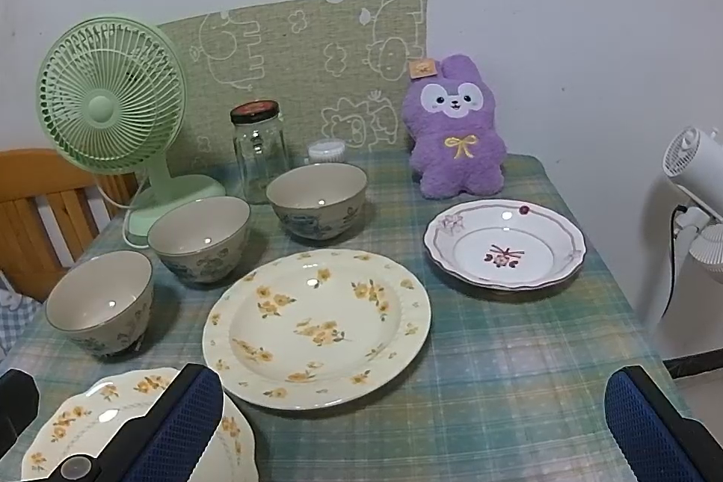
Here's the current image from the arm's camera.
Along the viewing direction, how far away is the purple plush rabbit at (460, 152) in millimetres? 616
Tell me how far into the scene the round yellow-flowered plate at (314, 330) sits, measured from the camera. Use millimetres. 416
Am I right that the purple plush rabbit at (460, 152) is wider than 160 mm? nope
